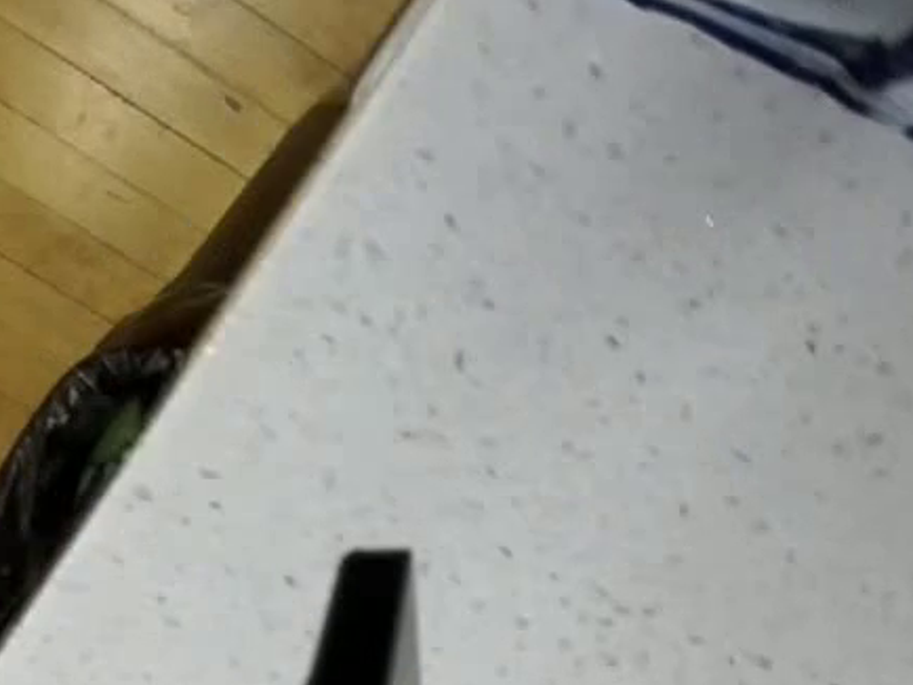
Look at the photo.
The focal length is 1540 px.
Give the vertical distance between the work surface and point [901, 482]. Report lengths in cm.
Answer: Approximately 0.0 cm
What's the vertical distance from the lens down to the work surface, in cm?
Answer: Approximately 25.7 cm
